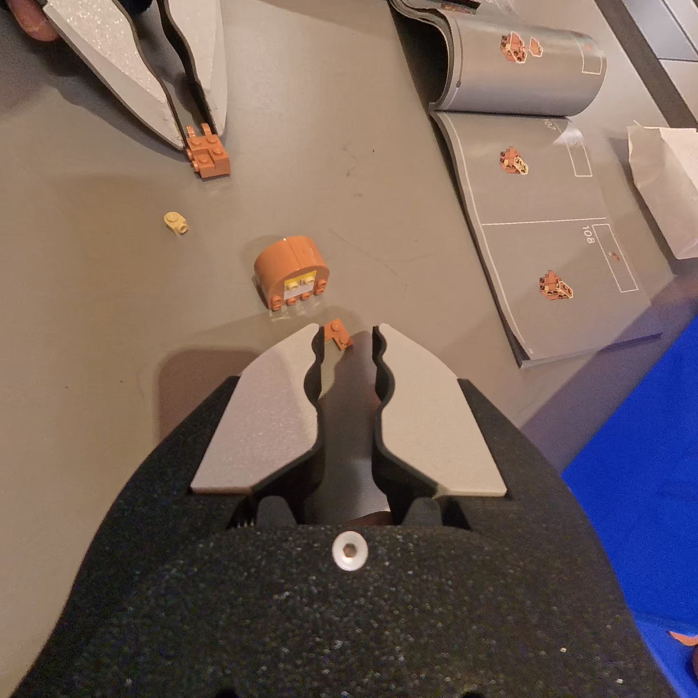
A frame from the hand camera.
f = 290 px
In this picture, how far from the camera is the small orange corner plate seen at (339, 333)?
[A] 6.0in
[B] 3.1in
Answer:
A
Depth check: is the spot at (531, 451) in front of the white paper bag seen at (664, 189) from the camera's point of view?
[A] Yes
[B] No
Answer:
A
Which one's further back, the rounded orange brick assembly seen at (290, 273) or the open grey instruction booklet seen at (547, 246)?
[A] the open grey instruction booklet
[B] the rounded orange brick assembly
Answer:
A
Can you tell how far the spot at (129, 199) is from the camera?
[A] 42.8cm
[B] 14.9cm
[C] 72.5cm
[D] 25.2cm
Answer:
B
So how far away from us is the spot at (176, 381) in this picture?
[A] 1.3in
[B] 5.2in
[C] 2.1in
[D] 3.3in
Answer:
B
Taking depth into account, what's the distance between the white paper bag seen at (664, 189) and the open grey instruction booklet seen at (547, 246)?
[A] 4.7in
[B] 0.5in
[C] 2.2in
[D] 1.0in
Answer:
A
